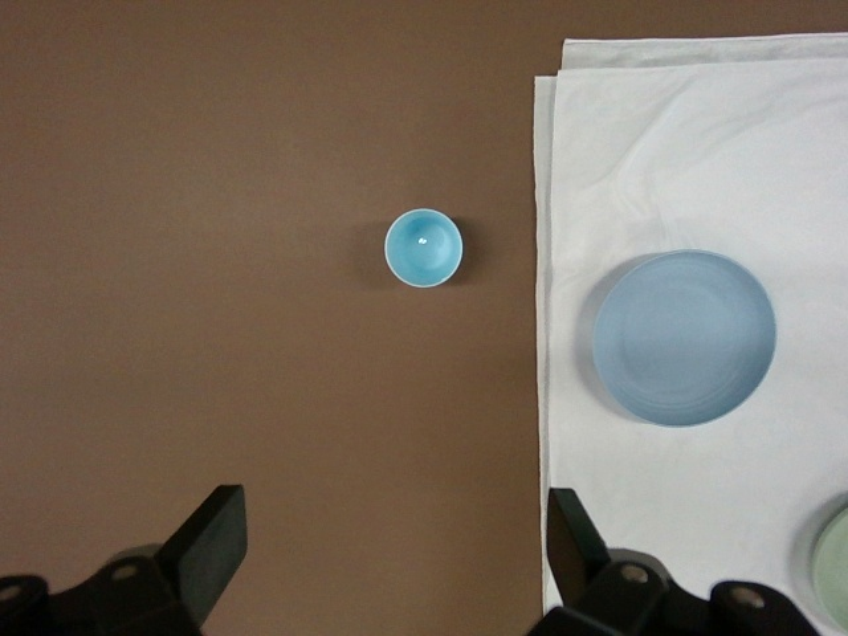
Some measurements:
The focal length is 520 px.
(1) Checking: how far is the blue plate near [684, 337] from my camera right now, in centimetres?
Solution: Roughly 56.7 centimetres.
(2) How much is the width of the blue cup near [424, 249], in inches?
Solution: Something like 3.3 inches.
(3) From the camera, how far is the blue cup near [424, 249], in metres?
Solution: The camera is 0.570 metres from the blue cup near [424, 249].
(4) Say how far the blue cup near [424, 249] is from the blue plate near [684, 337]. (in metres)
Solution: approx 0.304 metres
